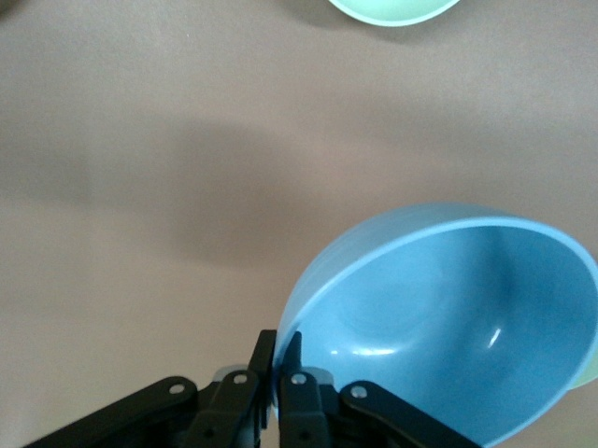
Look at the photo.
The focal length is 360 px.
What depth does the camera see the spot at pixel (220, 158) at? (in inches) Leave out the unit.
12.8
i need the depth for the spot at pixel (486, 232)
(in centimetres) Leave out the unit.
15.8
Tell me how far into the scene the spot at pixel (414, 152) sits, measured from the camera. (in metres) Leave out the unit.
0.329
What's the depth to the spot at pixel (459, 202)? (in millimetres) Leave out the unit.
351
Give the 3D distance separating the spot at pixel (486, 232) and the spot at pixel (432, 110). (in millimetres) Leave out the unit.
191
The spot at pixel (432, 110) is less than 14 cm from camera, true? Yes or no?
No
